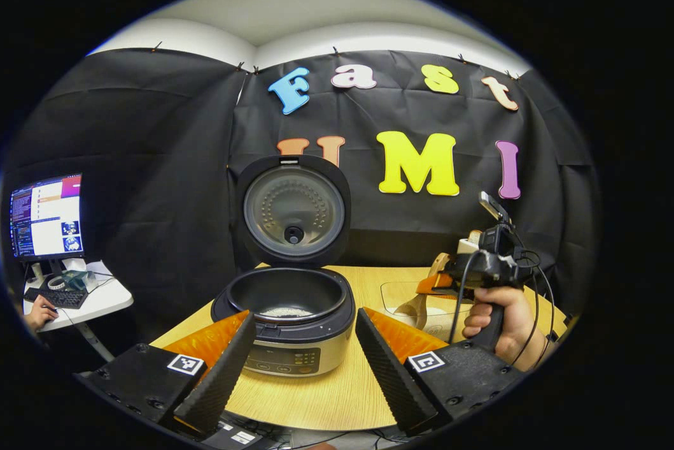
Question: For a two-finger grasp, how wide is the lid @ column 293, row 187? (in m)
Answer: approximately 0.205 meters

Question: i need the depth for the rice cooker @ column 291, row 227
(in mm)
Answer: approximately 381 millimeters

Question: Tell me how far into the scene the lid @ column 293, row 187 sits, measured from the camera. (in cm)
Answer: approximately 35.0 centimeters

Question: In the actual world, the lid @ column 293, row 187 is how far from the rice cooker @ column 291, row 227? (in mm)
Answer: approximately 86 millimeters

